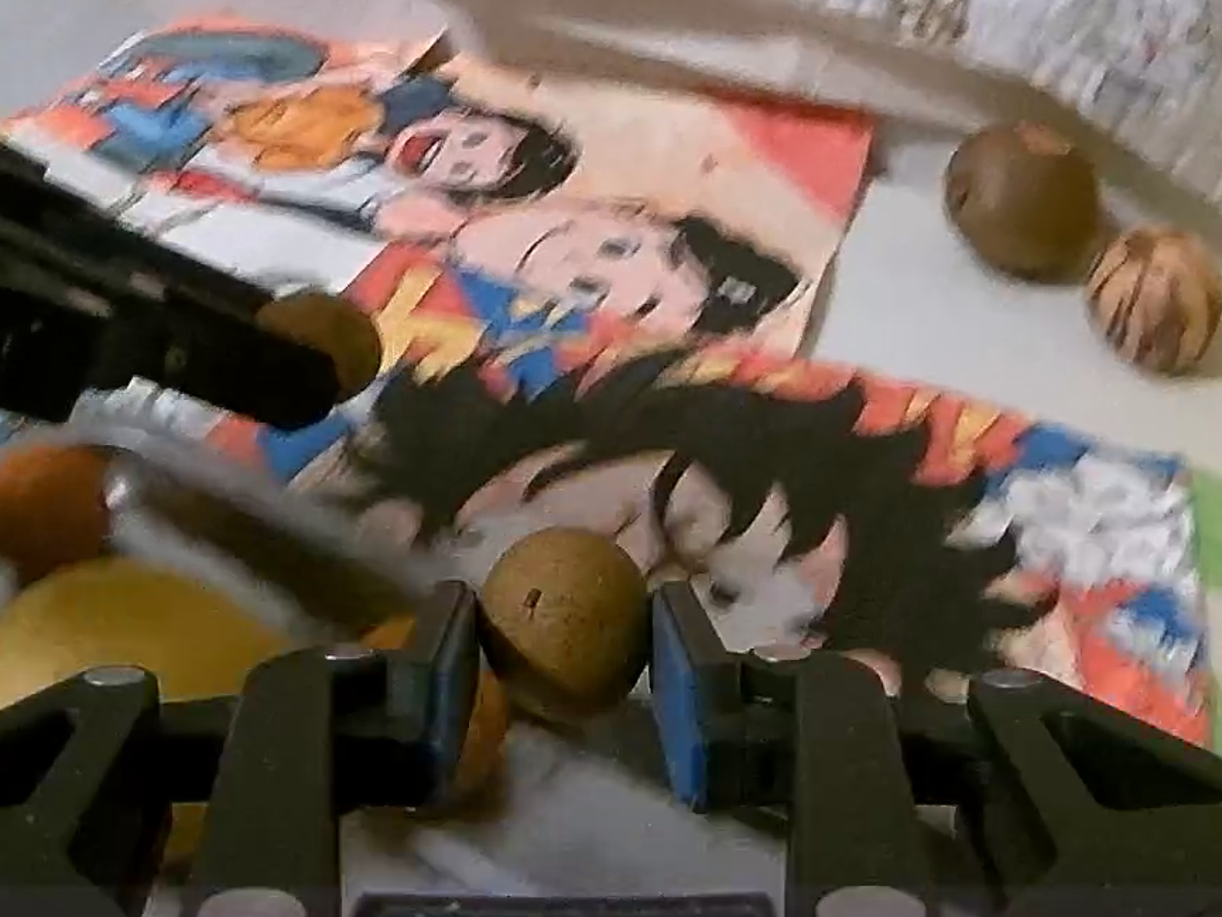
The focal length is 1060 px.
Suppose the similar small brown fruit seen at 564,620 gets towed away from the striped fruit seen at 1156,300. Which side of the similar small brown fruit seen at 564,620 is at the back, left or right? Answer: right
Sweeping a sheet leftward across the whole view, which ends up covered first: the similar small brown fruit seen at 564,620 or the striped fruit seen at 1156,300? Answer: the striped fruit
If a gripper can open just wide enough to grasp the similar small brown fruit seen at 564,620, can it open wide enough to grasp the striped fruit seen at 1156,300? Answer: no
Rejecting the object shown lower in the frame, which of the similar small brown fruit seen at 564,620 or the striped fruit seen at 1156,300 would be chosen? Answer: the striped fruit
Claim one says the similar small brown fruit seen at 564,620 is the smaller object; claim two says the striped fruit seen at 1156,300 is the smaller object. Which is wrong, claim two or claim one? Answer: claim two
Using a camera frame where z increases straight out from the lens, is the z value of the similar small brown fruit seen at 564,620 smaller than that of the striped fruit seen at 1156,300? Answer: yes
